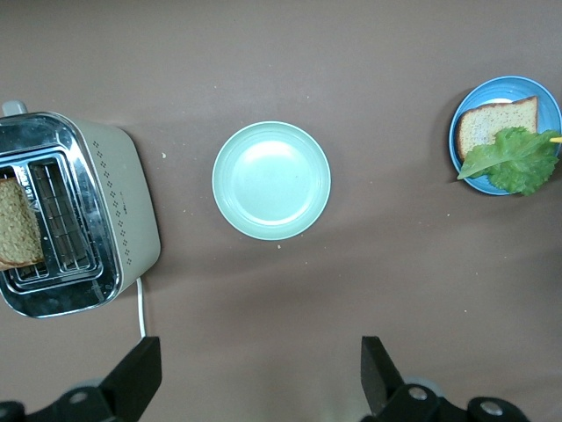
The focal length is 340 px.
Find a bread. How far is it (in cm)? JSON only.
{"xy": [479, 125], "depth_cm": 57.8}
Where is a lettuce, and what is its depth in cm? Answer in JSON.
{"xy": [518, 163], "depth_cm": 56.9}
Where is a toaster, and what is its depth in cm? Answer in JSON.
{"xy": [76, 169], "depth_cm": 40.1}
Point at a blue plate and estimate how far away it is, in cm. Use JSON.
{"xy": [272, 169], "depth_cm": 58.5}
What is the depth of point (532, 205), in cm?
62.3
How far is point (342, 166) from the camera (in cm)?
59.6
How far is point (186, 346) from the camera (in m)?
0.635
